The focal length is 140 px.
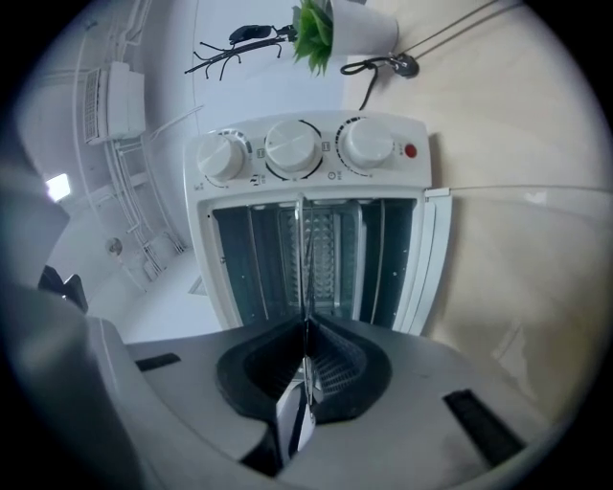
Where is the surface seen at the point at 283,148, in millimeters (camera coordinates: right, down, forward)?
(-18, -68, 96)

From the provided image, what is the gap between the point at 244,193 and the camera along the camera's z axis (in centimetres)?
12.4

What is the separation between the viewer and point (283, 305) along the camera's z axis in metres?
0.420

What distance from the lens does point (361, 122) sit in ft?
0.293

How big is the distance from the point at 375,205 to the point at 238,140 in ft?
0.612

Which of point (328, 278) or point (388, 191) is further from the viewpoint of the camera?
point (328, 278)

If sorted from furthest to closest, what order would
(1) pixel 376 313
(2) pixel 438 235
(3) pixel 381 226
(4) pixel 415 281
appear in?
(1) pixel 376 313
(3) pixel 381 226
(4) pixel 415 281
(2) pixel 438 235

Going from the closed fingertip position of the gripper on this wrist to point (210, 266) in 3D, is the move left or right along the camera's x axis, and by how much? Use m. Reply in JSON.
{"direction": "left", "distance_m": 0.102}

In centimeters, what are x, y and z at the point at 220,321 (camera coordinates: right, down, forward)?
(-11.4, 10.7, 15.9)

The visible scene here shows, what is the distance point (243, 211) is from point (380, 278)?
228mm

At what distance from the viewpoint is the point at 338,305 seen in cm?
40.2

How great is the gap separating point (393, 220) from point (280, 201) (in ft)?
0.479

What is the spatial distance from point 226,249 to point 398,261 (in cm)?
22.1

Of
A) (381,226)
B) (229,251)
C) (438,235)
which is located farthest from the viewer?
(381,226)

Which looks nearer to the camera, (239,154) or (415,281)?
(239,154)

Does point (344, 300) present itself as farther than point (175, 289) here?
No

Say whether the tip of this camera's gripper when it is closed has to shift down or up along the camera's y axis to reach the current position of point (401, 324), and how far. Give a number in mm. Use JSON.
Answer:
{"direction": "down", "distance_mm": 58}

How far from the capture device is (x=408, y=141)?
10.3 centimetres

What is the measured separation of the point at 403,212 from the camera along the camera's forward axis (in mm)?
152

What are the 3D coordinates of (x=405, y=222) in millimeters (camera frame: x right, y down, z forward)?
(117, -21, 151)

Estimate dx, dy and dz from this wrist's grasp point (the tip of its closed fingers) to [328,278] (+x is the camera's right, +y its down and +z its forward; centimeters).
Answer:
(6.9, 5.9, 30.7)

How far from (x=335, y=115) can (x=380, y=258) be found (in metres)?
0.191

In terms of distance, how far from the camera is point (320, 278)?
1.367 feet

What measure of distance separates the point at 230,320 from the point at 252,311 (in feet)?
0.160

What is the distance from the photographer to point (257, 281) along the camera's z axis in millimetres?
230

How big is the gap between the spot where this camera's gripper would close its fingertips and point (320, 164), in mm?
119

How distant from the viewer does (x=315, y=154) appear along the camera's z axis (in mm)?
111
